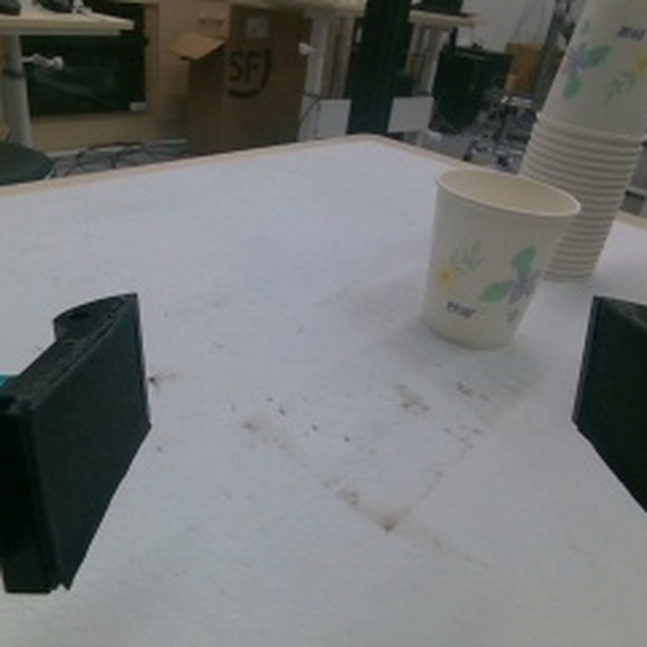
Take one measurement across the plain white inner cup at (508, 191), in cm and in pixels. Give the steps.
Real size ~ 7.4 cm
Endpoints: (438, 178), (581, 206)
Size in pixels = sqrt((581 - 438)**2 + (206 - 178)**2) = 146 px
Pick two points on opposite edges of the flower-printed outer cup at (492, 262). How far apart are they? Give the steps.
Real size ~ 10.0 cm
Endpoints: (473, 347), (512, 176)
Size in pixels = sqrt((512 - 473)**2 + (347 - 176)**2) = 175 px
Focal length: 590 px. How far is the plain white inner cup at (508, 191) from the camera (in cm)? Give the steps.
Distance = focal length * real size / size in pixels = 590 * 7.4 / 146 = 29.9 cm
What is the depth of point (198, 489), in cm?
20.9
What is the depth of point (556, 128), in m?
0.379
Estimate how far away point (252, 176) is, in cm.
53.3
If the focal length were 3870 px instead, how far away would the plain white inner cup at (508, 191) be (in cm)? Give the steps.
Distance = focal length * real size / size in pixels = 3870 * 7.4 / 146 = 196.2 cm
